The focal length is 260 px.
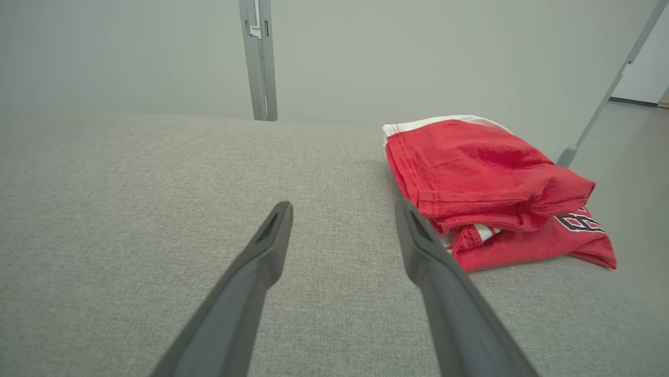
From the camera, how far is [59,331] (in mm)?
166

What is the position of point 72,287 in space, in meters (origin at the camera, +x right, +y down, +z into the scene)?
(-0.199, 0.074, 0.187)

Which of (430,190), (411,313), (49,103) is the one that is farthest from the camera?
(49,103)

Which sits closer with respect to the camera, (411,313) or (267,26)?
(411,313)

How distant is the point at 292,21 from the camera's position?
64.7 cm

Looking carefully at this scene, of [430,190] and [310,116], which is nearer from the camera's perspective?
[430,190]

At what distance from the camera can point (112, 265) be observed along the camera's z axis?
0.20m

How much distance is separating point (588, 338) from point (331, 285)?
0.653 ft

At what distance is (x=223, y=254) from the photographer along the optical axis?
0.22 meters

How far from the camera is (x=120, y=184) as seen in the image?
0.28 metres

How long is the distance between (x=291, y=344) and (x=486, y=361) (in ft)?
0.49

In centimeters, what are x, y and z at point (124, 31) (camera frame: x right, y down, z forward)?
(-56.1, -42.0, 66.0)

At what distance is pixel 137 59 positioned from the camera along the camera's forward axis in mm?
701

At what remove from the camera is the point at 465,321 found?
6.2 cm

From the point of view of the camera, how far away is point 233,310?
0.06 m

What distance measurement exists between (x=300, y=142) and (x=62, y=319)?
1.001 feet

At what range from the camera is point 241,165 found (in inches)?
12.61

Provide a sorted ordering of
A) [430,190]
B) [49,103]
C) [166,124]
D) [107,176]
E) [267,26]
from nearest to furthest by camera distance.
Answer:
[430,190]
[107,176]
[166,124]
[267,26]
[49,103]

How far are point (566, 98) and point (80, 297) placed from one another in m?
1.02

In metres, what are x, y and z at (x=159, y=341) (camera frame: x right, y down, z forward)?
(-0.117, 0.100, 0.168)

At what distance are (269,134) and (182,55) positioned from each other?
1.653ft

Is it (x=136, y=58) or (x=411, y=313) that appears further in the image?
(x=136, y=58)

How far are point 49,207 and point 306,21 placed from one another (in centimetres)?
63.1
